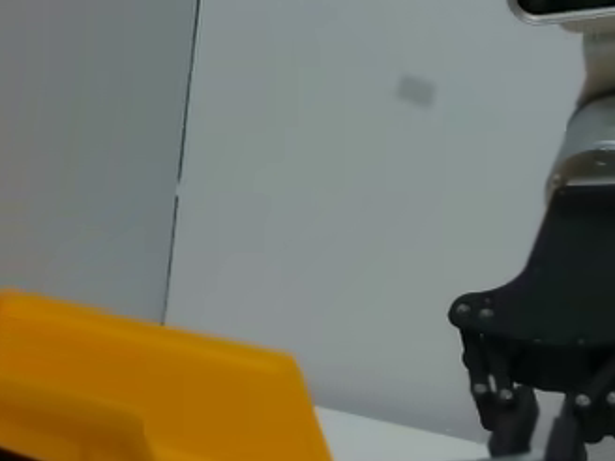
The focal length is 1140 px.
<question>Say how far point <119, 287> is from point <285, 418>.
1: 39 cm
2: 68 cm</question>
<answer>1</answer>
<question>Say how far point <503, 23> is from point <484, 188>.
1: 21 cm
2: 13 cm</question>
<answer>2</answer>
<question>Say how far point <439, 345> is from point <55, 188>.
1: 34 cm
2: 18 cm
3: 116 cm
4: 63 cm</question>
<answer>1</answer>
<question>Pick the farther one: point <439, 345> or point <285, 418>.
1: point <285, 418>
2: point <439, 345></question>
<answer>2</answer>
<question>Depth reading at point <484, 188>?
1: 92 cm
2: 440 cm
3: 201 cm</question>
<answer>1</answer>
